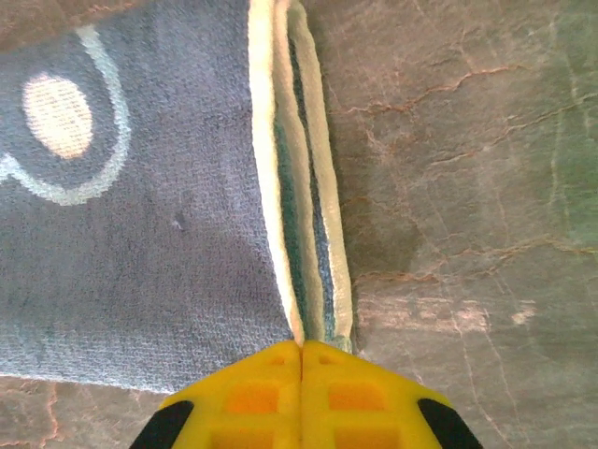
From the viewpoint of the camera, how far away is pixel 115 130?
0.13 metres

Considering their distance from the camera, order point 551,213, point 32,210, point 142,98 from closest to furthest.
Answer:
point 551,213 → point 142,98 → point 32,210

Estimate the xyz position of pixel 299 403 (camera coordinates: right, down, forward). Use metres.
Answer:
(-0.001, 0.032, 0.063)

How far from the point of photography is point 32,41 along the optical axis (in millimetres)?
135

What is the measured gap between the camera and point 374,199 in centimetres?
11.6

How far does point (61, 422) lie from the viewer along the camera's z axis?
0.19m

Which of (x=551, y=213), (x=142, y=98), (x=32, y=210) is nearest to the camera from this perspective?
(x=551, y=213)

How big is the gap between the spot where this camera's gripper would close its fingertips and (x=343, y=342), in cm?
3.5

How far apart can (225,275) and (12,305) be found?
10.0cm

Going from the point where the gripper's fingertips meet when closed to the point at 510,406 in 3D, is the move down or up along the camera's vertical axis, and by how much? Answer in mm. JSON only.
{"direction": "down", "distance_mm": 26}

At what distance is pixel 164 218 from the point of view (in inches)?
5.13

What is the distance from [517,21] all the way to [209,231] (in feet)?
0.36

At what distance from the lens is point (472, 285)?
4.50 inches

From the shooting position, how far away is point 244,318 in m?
0.12

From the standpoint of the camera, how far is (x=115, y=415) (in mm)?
175

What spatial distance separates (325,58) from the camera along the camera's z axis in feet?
0.36

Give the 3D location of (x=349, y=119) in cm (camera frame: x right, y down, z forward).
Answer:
(1.4, -3.1, 11.2)

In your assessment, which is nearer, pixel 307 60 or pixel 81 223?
pixel 307 60

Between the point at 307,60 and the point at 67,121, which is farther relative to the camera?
the point at 67,121

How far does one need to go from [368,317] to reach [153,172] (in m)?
0.09

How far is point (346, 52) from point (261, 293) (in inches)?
3.14

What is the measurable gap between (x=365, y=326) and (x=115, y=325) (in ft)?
0.31

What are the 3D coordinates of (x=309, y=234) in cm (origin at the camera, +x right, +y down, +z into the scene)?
(0.2, 0.4, 11.5)

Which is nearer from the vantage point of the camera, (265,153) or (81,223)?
(265,153)

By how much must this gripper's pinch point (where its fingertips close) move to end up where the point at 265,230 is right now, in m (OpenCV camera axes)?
(-0.012, -0.032, 0.025)

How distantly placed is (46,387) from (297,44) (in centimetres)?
20.3

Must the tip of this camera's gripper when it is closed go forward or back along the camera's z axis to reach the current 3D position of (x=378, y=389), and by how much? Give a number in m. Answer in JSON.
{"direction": "back", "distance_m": 0.024}
